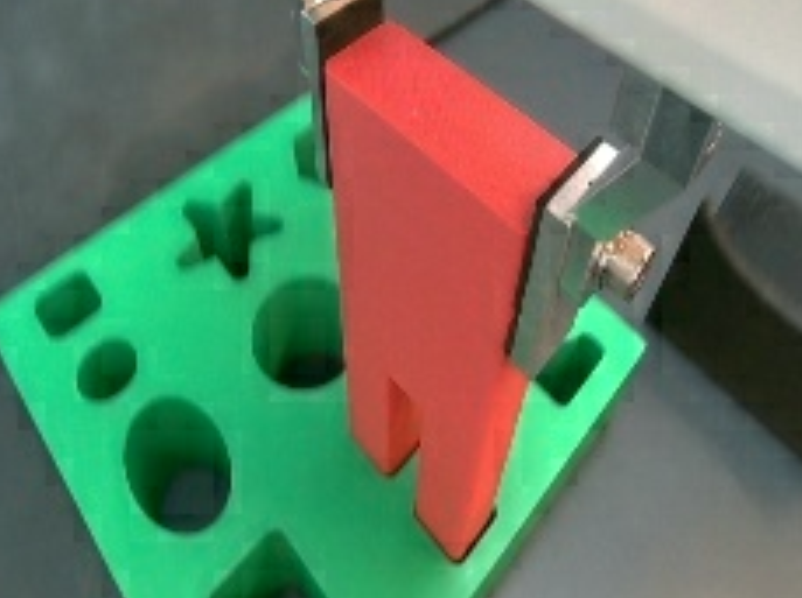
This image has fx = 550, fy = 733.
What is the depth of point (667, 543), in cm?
27.2
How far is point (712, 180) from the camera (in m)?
0.400
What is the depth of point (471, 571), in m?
0.213
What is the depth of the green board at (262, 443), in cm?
24.1
